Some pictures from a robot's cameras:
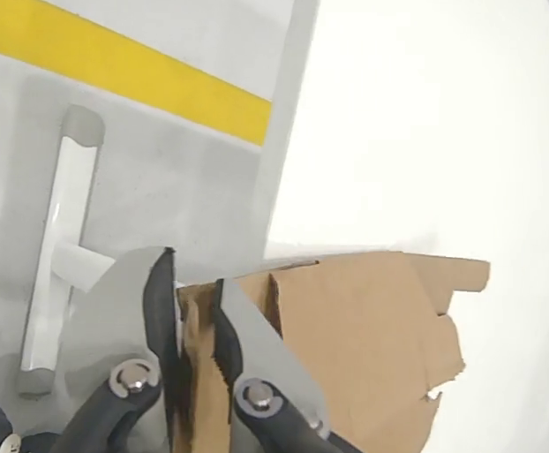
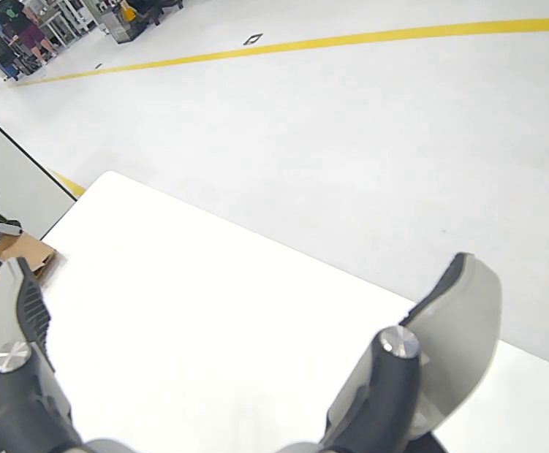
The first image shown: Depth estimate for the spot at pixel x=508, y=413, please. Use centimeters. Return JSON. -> {"answer_cm": 49.5}
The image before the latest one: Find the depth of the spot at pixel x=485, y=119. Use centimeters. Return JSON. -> {"answer_cm": 30.3}
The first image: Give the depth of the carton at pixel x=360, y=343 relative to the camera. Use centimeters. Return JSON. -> {"answer_cm": 20.6}
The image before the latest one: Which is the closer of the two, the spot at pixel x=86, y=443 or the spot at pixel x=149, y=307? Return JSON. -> {"answer": "spot at pixel x=86, y=443"}
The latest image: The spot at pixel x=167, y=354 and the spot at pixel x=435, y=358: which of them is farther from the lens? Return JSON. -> {"answer": "spot at pixel x=167, y=354"}
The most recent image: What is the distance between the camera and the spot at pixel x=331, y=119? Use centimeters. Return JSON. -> {"answer_cm": 158.6}
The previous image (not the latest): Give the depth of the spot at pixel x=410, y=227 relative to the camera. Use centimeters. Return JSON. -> {"answer_cm": 25.3}
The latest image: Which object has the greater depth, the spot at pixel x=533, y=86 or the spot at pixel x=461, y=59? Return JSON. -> {"answer": "spot at pixel x=461, y=59"}
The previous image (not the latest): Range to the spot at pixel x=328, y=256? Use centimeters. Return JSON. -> {"answer_cm": 20.8}
